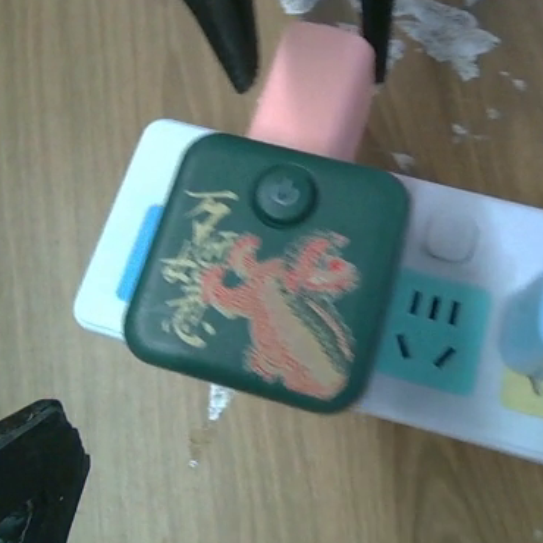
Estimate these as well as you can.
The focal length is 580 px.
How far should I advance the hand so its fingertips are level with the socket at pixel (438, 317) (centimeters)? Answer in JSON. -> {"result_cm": 8}
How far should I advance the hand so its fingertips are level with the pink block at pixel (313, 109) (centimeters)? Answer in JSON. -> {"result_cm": 8}
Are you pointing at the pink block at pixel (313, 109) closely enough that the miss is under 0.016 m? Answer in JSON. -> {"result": false}
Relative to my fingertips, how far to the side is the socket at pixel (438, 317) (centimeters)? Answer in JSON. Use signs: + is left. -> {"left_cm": -3}
